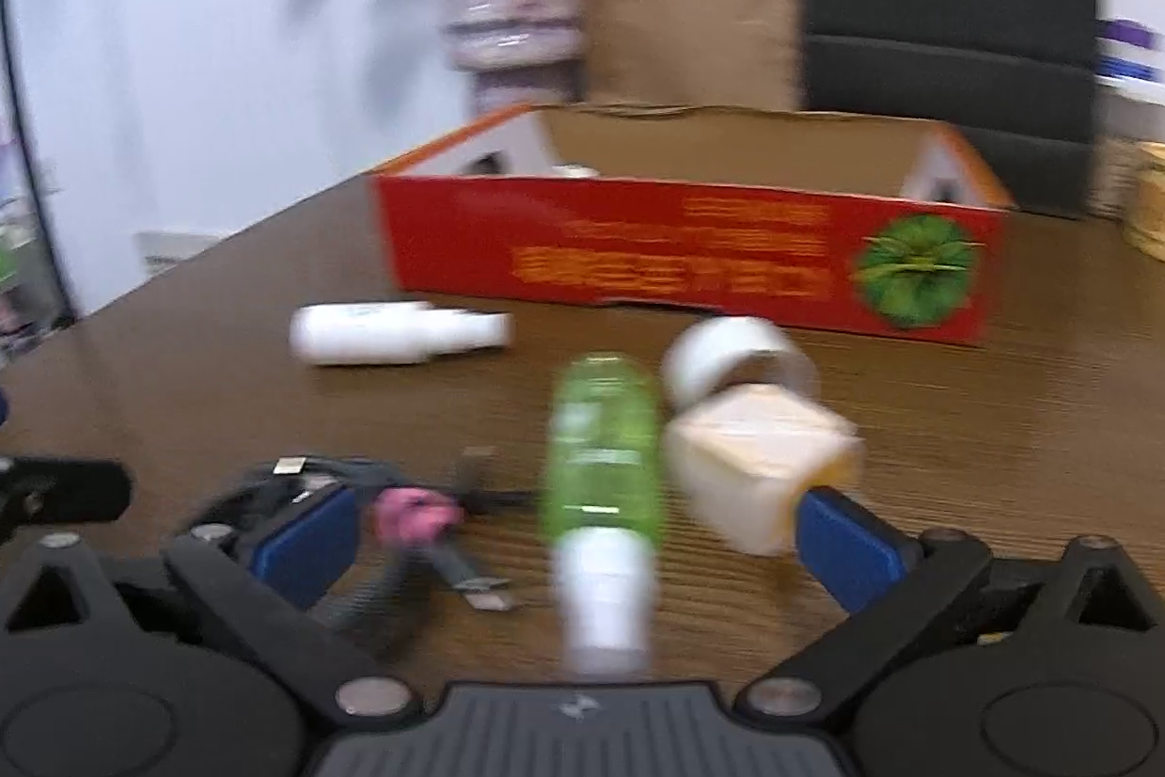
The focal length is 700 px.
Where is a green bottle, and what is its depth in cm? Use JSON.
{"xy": [604, 502], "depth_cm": 19.3}
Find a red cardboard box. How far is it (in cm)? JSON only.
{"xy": [843, 222], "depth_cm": 29.9}
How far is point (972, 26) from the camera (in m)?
0.451
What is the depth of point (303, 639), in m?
0.064
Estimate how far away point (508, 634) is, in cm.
18.4
